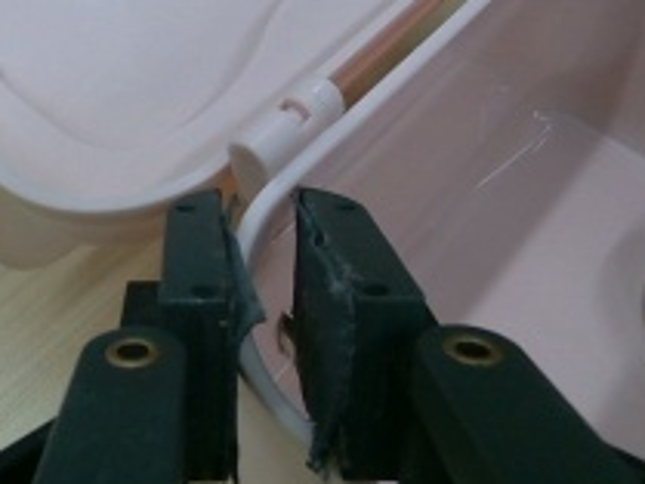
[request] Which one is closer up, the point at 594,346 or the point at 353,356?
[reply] point at 353,356
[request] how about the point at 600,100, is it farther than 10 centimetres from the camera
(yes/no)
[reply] yes
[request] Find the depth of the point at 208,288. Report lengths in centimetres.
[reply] 7.7
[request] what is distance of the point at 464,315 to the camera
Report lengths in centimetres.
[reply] 23.1
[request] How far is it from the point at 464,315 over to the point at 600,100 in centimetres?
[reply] 10.2
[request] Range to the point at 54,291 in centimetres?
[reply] 21.7
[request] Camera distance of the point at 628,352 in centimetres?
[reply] 23.3
